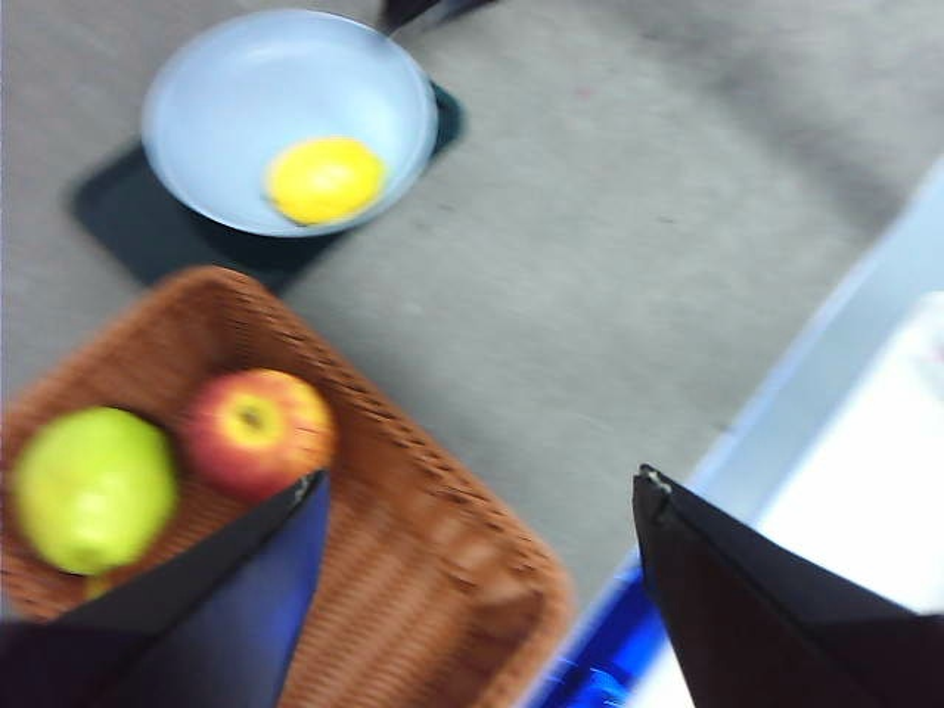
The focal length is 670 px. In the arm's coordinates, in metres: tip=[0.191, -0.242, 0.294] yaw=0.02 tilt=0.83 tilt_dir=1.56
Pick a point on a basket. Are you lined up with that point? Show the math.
Basket: at (429, 589)
Going straight down, the gripper lands at: (472, 624)
Offset right in the picture ≈ -0.025 m
Offset up in the picture ≈ 0.018 m
Picture right, in the arm's axes = (cos(yaw), sin(yaw)) = (cos(0.02), sin(0.02)) = (1.000, 0.020)
Picture up, in the arm's axes = (-sin(yaw), cos(yaw)) = (-0.020, 1.000)
Move = offset right × picture right + offset up × picture up = -0.025 × (1.000, 0.020) + 0.018 × (-0.020, 1.000) = (-0.025, 0.017) m
Target = tip + move = (0.191, -0.242) + (-0.025, 0.017) = (0.166, -0.225) m
Length of the move = √((-0.025)² + 0.017²) = 0.030 m
Lined up (within 0.02 m)? 0.030 ≥ 0.02, so no
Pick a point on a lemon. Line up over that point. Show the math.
Lemon: at (325, 177)
Going straight down, the gripper lands at: (472, 624)
Offset right in the picture ≈ -0.097 m
Offset up in the picture ≈ 0.270 m
Picture right, in the arm's axes = (cos(yaw), sin(yaw)) = (cos(0.02), sin(0.02)) = (1.000, 0.020)
Picture up, in the arm's axes = (-sin(yaw), cos(yaw)) = (-0.020, 1.000)
Move = offset right × picture right + offset up × picture up = -0.097 × (1.000, 0.020) + 0.270 × (-0.020, 1.000) = (-0.102, 0.268) m
Target = tip + move = (0.191, -0.242) + (-0.102, 0.268) = (0.089, 0.026) m
Length of the move = √((-0.102)² + 0.268²) = 0.287 m
Already lined up (within 0.02 m)? 0.287 ≥ 0.02, so no
